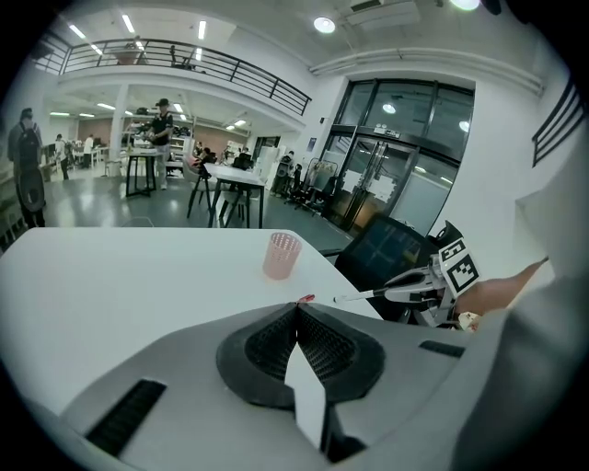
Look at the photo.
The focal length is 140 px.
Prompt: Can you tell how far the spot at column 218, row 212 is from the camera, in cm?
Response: I'd say 211.7 cm.

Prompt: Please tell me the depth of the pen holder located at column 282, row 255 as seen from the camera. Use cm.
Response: Close to 33.8 cm.

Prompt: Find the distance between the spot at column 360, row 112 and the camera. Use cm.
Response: It's about 299.4 cm away.

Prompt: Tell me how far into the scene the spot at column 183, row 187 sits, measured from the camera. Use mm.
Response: 2563 mm from the camera.

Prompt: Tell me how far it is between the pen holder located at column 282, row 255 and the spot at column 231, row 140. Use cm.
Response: About 586.5 cm, straight-line.

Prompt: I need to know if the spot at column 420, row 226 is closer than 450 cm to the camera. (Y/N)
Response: Y

